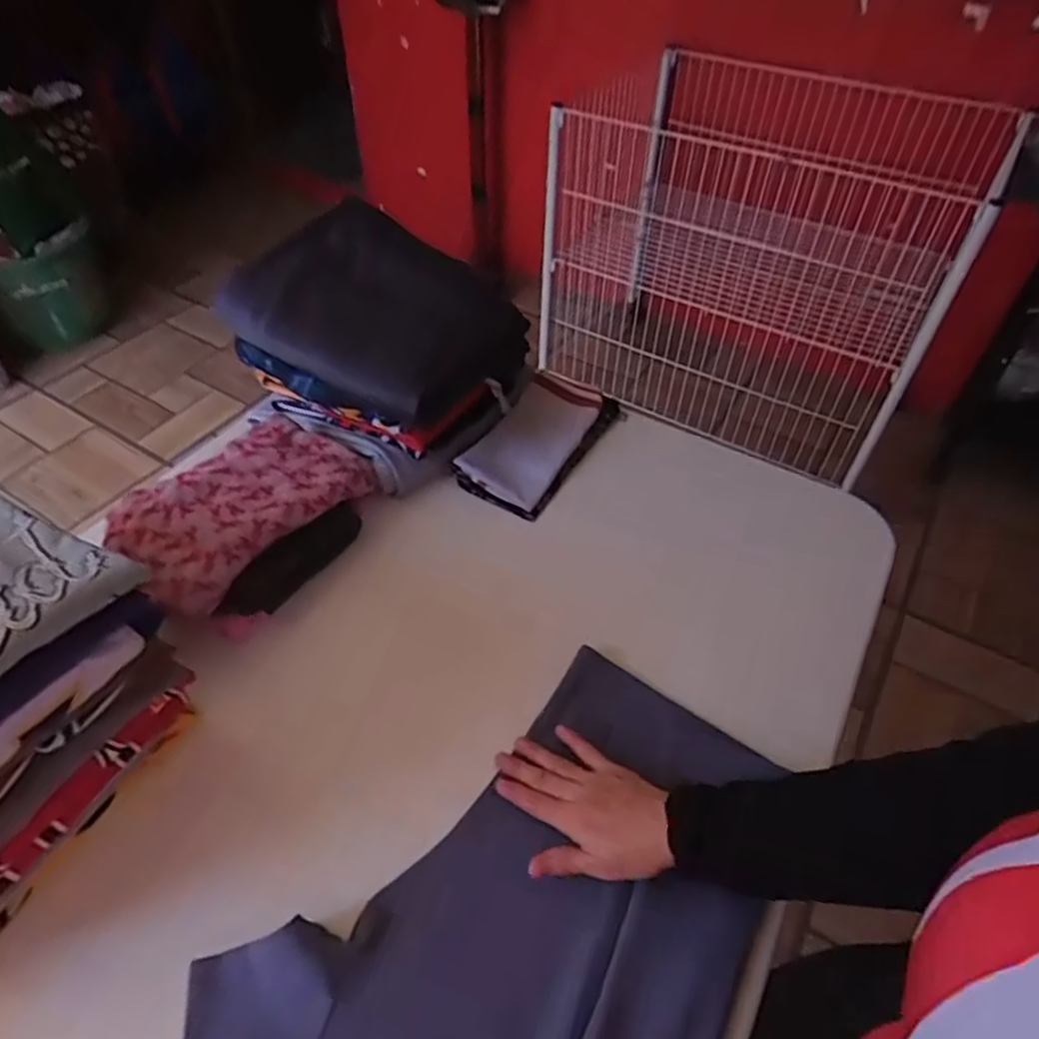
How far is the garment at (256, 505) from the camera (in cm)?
65.5
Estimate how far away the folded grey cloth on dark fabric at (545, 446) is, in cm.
79.9
